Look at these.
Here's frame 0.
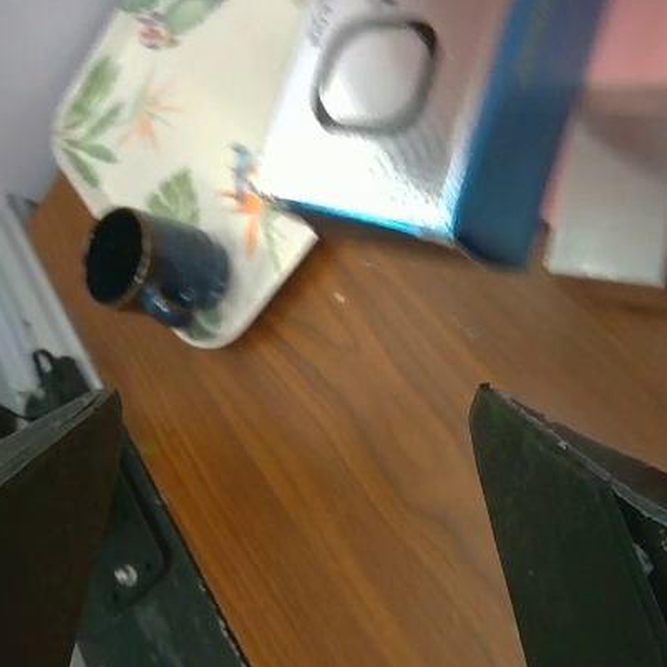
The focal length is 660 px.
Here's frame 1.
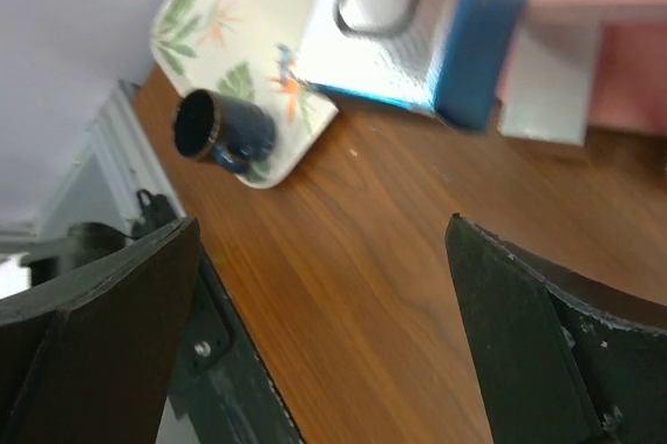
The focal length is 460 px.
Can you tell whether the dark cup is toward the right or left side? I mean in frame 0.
left

